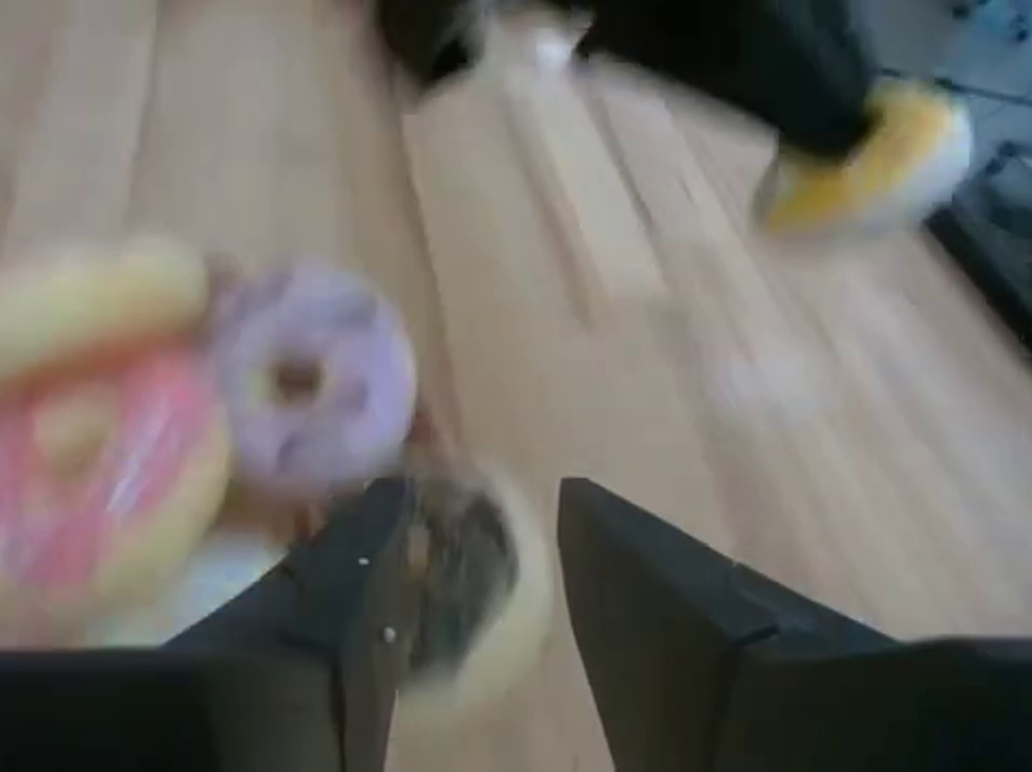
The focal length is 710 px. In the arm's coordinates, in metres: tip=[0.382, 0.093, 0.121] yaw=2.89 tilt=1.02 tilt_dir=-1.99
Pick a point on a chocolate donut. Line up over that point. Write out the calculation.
Chocolate donut: pixel (466, 567)
Where the gripper would land: (349, 706)
Gap right in the image ≈ 0.017 m
Gap up in the image ≈ 0.019 m
Image right, in the arm's axes = (cos(yaw), sin(yaw)) = (cos(2.89), sin(2.89)) = (-0.969, 0.249)
Image up, in the arm's axes = (-sin(yaw), cos(yaw)) = (-0.249, -0.969)
Move = gap right * image right + gap up * image up = 0.017 * (-0.969, 0.249) + 0.019 * (-0.249, -0.969) = (-0.021, -0.014) m
Goal = tip + move = (0.382, 0.093) + (-0.021, -0.014) = (0.361, 0.079) m
Distance to move = sqrt((-0.021)^2 + (-0.014)^2) = 0.025 m
Lined up before moving (within 0.02 m)? 0.025 >= 0.02, so no
